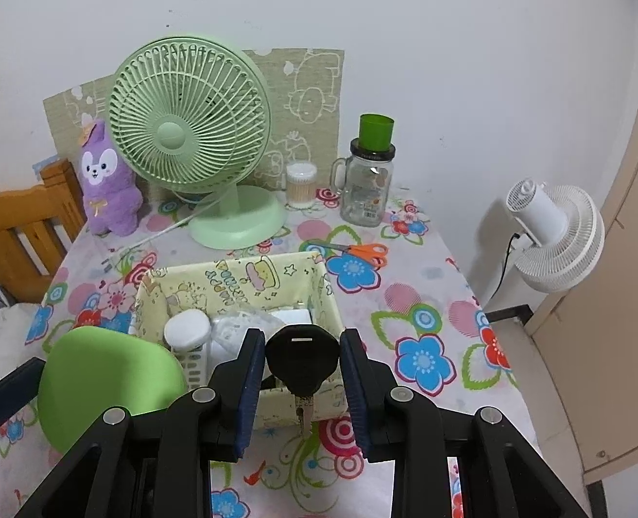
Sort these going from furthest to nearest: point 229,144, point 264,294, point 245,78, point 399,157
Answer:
point 399,157 → point 264,294 → point 229,144 → point 245,78

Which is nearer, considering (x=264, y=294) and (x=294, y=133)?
(x=264, y=294)

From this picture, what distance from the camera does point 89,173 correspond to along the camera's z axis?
408mm

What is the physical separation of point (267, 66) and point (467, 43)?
401 mm

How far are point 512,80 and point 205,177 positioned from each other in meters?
0.677

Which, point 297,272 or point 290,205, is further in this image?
point 290,205

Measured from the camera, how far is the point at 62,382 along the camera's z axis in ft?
0.320

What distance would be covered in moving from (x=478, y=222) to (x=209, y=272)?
29.53 inches

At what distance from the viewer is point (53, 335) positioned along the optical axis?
1.015ft

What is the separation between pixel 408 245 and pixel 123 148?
0.466 meters

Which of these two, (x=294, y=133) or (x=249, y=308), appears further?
(x=294, y=133)

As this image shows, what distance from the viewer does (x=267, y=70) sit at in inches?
17.35

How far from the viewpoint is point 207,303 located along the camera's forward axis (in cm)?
33.1

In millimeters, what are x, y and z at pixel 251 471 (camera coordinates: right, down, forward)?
(-63, 210, 236)

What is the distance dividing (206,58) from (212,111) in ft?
0.196

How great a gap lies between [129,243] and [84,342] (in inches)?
16.79

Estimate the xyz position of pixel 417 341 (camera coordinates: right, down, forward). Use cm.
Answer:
(12.7, 10.5, 35.8)

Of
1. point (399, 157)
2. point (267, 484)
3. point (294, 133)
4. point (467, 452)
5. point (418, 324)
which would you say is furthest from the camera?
point (399, 157)

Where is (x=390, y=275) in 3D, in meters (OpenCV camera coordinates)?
(0.107, 0.024, 0.441)

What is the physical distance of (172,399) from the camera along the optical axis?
106 mm

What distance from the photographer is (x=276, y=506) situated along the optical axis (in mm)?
211

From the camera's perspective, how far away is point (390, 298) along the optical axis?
0.408m

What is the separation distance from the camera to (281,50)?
419mm
